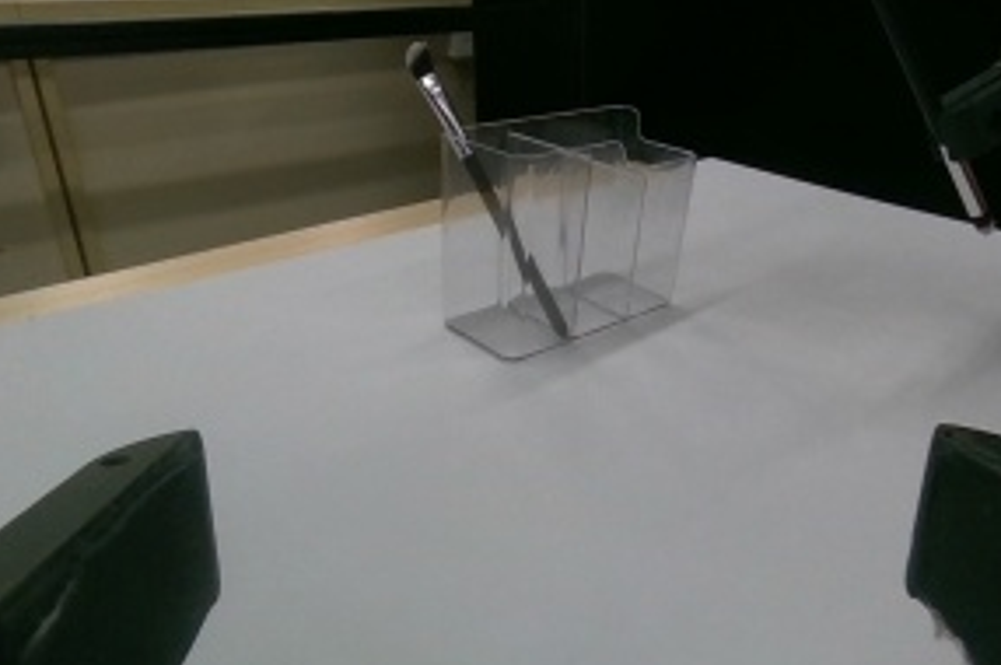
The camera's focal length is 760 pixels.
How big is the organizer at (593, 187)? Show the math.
Real span ≈ 12.4 cm
Edge pixels: (568, 113), (568, 341)
Span in pixels = 341 - 113 = 228 px
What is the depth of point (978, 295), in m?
0.46
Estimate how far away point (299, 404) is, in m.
0.34
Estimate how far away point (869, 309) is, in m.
0.44
